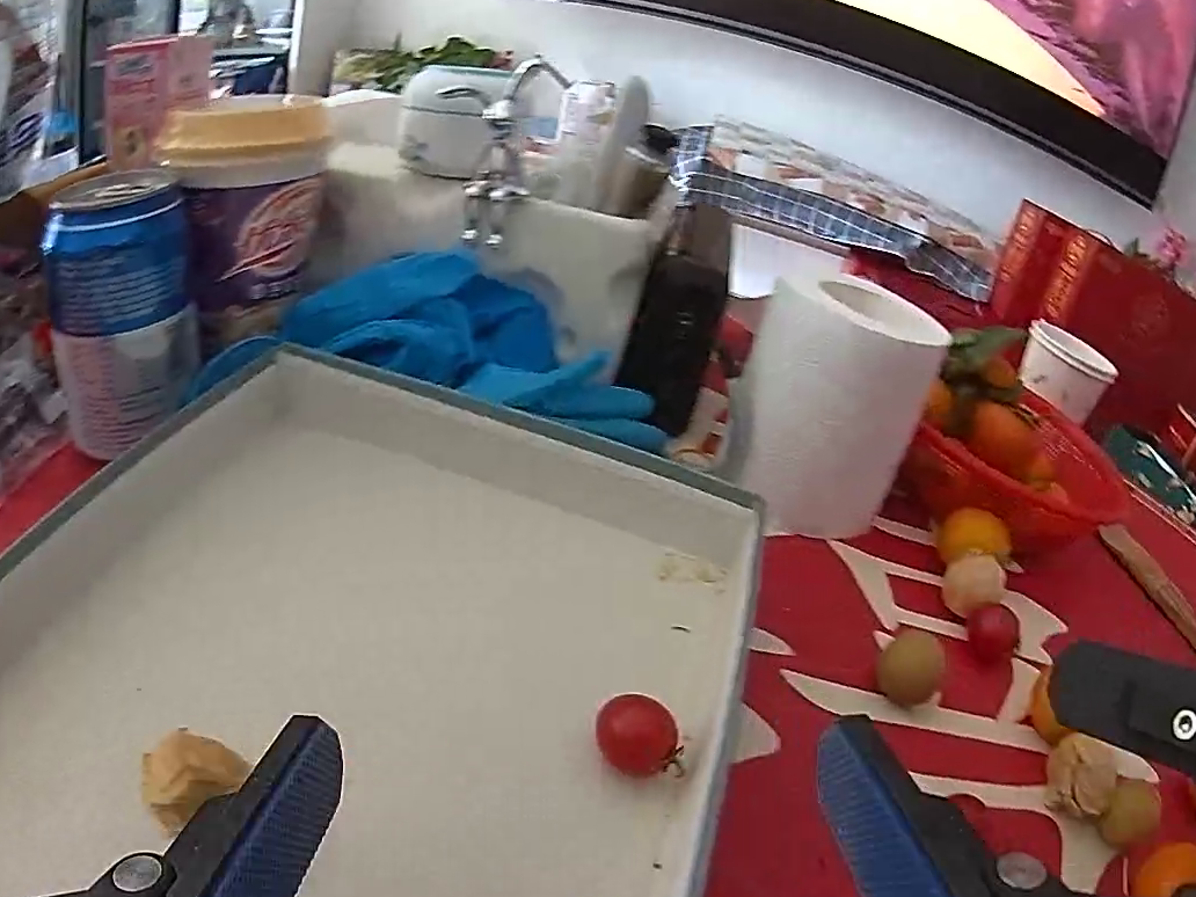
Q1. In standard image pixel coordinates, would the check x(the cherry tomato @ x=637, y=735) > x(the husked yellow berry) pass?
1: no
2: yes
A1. 2

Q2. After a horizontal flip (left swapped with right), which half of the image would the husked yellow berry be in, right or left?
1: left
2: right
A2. 2

